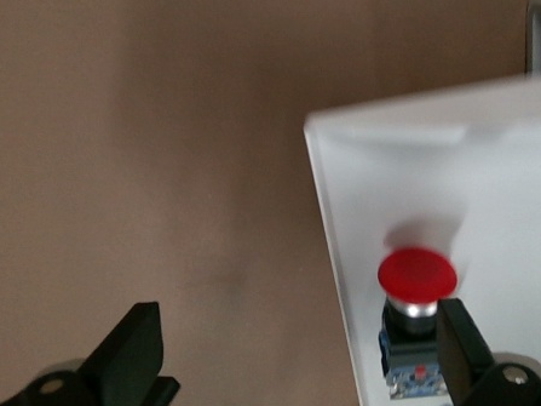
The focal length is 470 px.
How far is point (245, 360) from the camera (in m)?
0.464
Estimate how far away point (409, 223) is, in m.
0.242
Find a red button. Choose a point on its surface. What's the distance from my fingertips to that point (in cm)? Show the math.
Where the fingertips would meet: at (299, 308), depth ≈ 16.4 cm
Red button: at (415, 274), depth ≈ 23.6 cm
Ahead = object depth - fingertip depth = 23.6 - 16.4 = 7.2 cm
Right of the fingertips ≈ 5.4 cm
Down from the fingertips ≈ 0.9 cm
Distance = sqrt(ahead^2 + right^2 + down^2) = sqrt(7.2^2 + 5.4^2 + 0.9^2) = 9.0 cm
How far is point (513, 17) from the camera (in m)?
0.351
